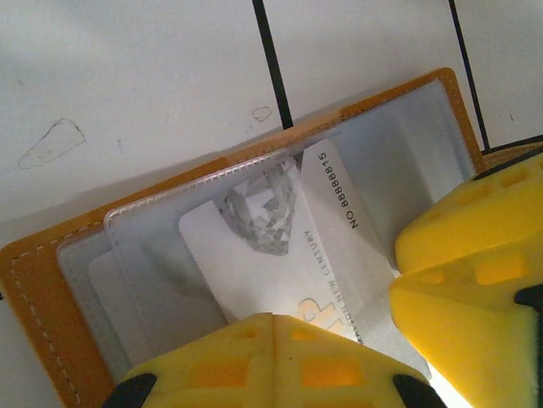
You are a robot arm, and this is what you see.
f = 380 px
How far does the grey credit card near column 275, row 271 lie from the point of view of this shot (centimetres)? 10.2 centimetres
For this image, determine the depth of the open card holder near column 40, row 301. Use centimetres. 8.1 centimetres
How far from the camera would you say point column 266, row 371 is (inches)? 2.6 inches
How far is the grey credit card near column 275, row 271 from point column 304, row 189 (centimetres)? 2.5 centimetres
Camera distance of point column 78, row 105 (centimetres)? 8.9 centimetres
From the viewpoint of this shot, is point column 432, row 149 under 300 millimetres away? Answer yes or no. yes
